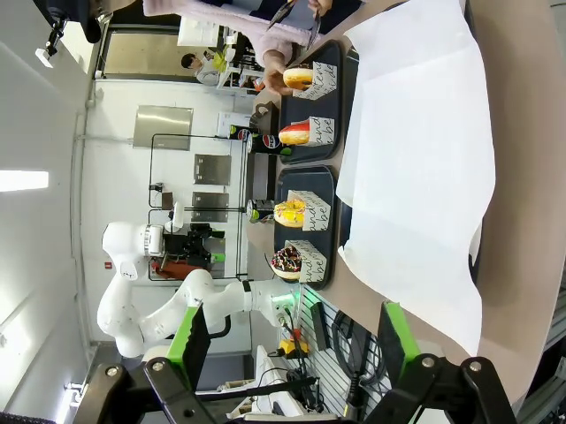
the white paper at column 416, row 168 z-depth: 380mm
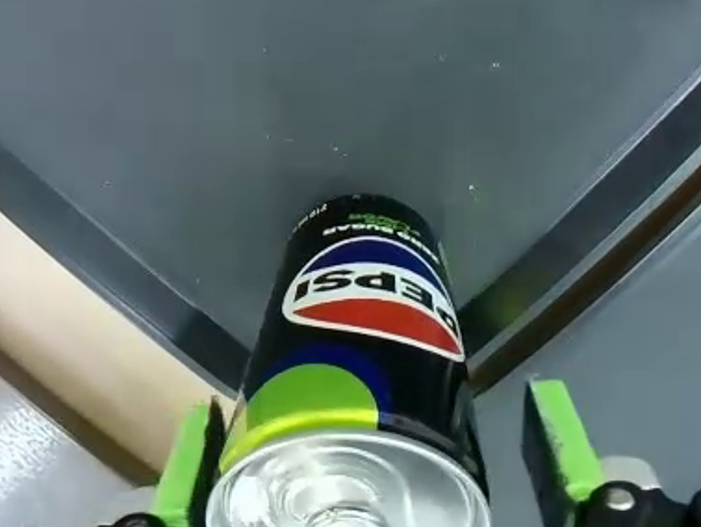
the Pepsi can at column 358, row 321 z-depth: 127mm
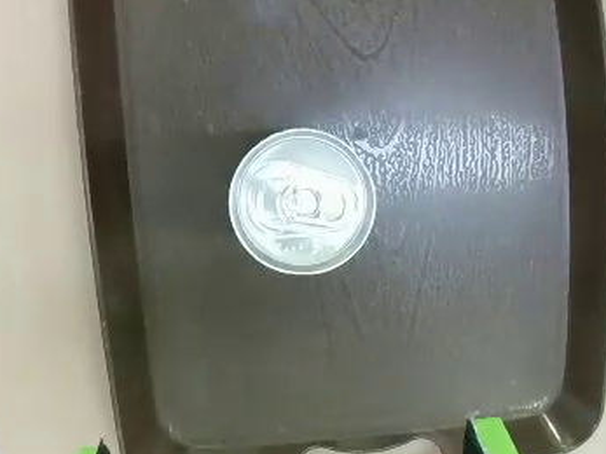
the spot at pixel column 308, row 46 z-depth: 328mm
